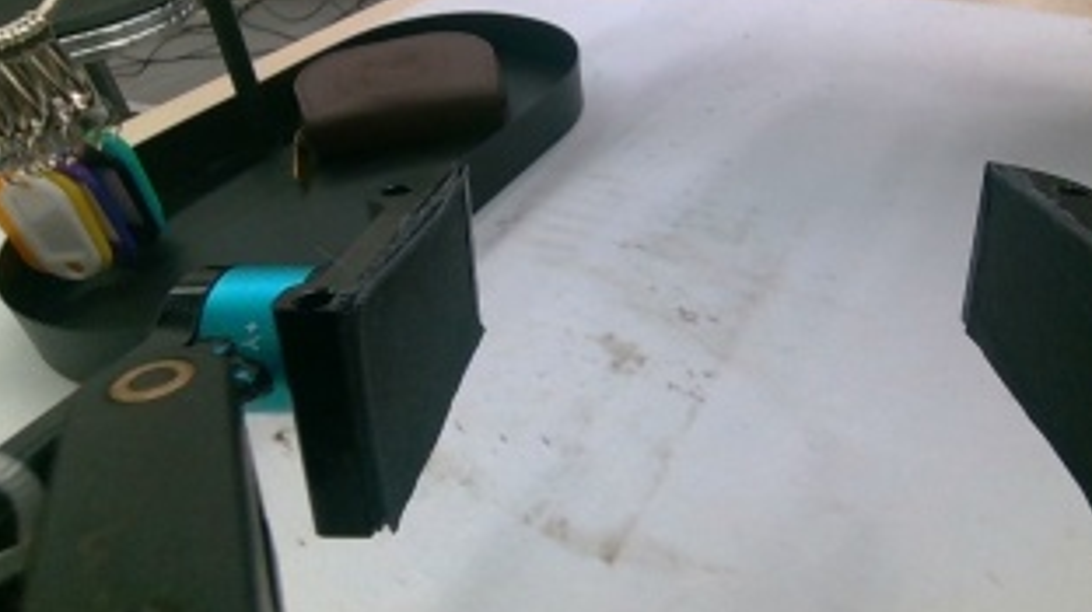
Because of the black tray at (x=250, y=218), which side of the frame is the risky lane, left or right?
left
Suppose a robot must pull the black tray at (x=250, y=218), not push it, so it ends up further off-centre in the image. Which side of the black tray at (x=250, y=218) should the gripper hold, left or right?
left
